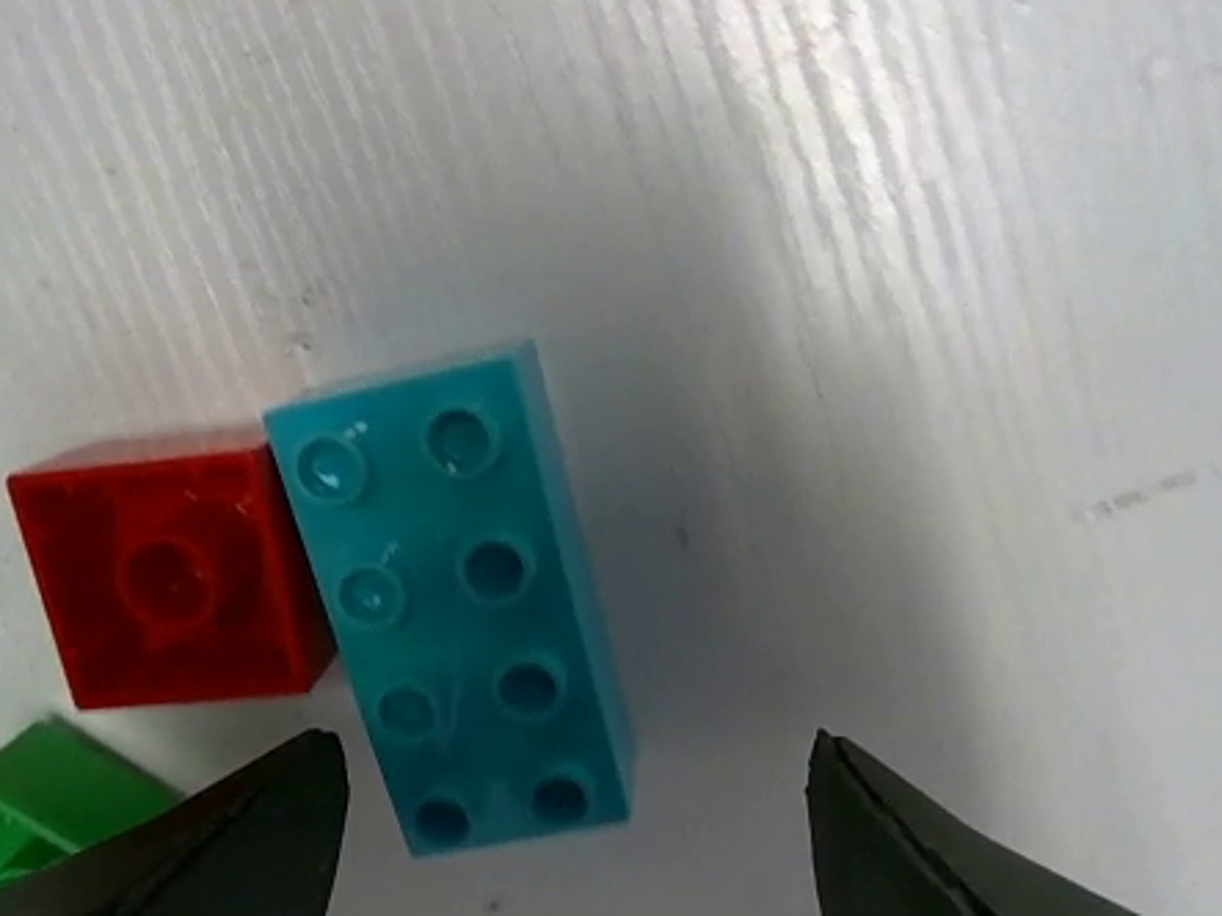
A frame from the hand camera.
Estimate the width of the red square: is it below 5 cm? (yes/no) Answer: Yes.
From the blue lego at (456, 600), in which camera directions and by how much does the red square at (169, 569) lie? Left/right, up/down, forward/back please. Answer: 3.6 cm to the left, 0.4 cm up and 0.1 cm forward.
